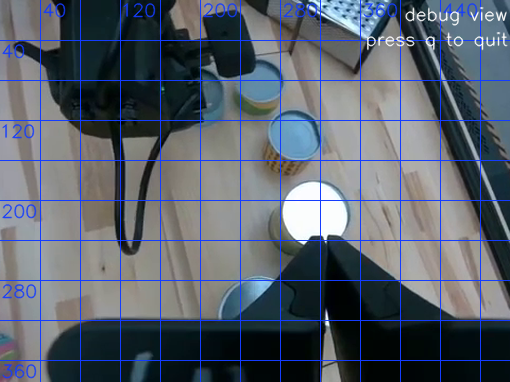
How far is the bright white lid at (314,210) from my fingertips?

roughly 22.4 centimeters

